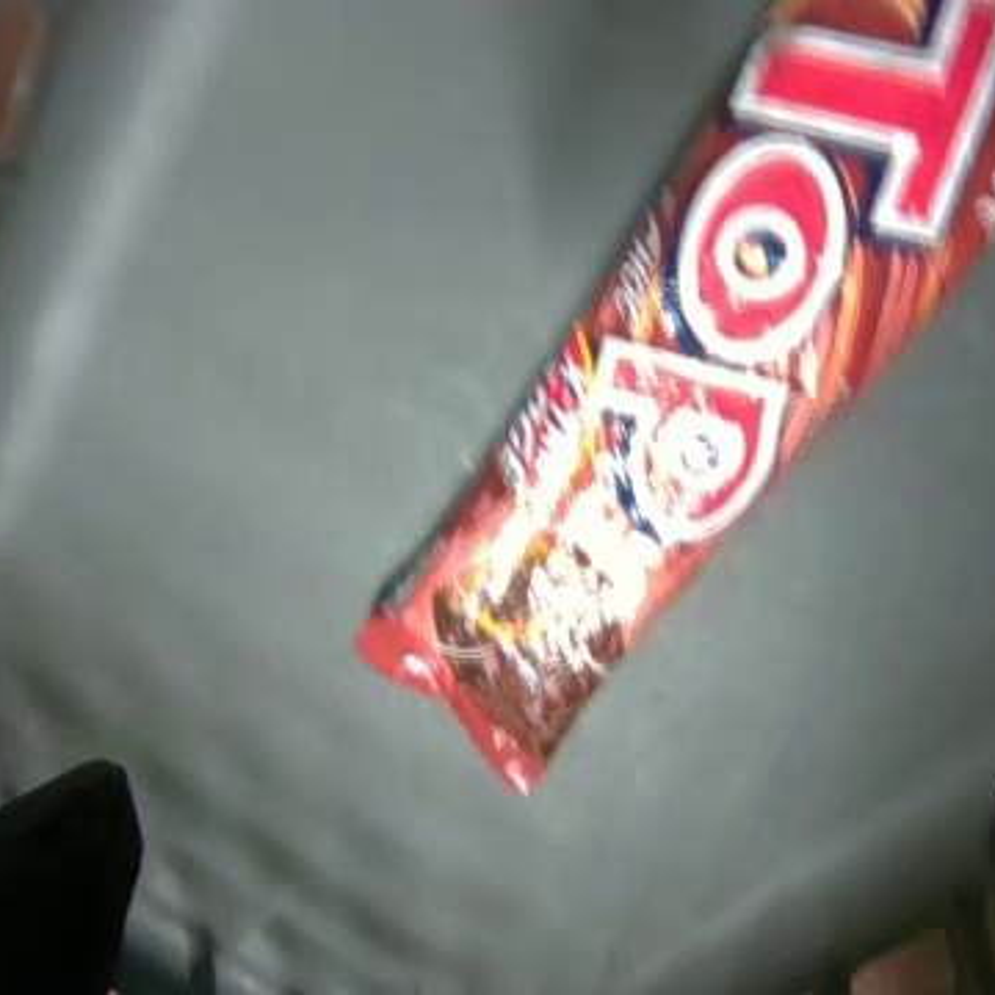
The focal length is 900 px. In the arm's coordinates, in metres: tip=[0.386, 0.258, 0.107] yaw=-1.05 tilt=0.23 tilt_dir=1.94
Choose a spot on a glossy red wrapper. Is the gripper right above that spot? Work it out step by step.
Glossy red wrapper: pixel (913, 109)
Where the gripper would land: (639, 529)
Offset right in the picture: about 0.035 m
Offset up in the picture: about 0.069 m
Picture right, in the arm's axes = (cos(yaw), sin(yaw)) = (cos(-1.05), sin(-1.05)) = (0.498, -0.867)
Picture up, in the arm's axes = (-sin(yaw), cos(yaw)) = (0.867, 0.498)
Move = offset right * picture right + offset up * picture up = 0.035 * (0.498, -0.867) + 0.069 * (0.867, 0.498) = (0.077, 0.004) m
New position = tip + move = (0.386, 0.258) + (0.077, 0.004) = (0.463, 0.262) m
Distance to move = sqrt(0.077^2 + 0.004^2) = 0.077 m
Lined up (within 0.02 m)? 0.077 >= 0.02, so no
